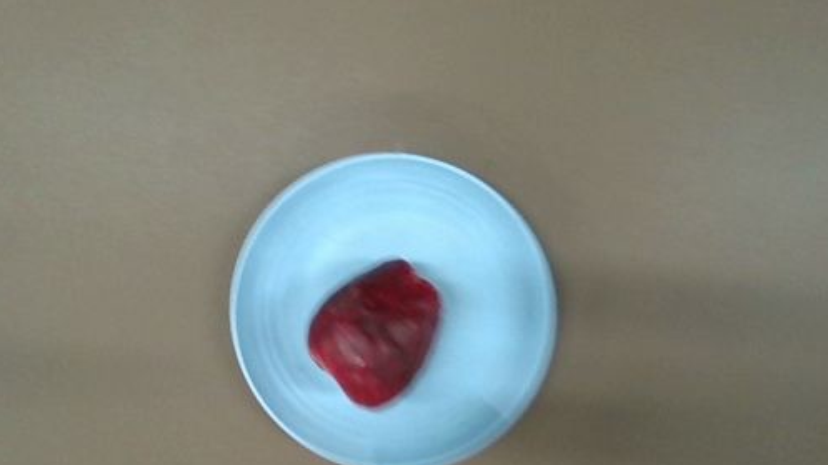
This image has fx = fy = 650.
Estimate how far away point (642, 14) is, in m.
0.384
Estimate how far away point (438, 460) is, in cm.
41.6
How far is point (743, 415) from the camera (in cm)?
42.6
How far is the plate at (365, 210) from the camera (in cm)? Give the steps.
Physical size ≈ 20.0 cm
Edges: (230, 313), (555, 313)
Apparent size = 555 − 230 = 325 px
Distance = focal length × physical size ÷ apparent size = 650 × 20.0 ÷ 325 = 40.0 cm
